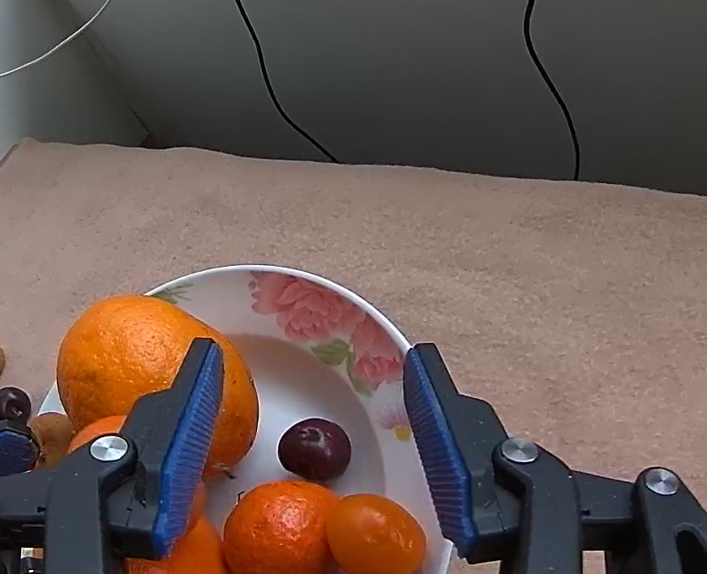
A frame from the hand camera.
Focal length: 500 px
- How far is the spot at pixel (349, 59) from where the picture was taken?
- 13.9 inches
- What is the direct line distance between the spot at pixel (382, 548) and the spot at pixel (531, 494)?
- 2.4 inches
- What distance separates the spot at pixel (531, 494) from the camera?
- 2.8 inches
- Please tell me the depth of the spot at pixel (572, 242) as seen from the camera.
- 7.6 inches
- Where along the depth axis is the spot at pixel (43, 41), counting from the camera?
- 16.8 inches
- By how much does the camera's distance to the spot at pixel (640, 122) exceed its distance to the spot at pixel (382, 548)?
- 7.0 inches
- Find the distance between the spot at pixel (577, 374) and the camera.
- 6.5 inches
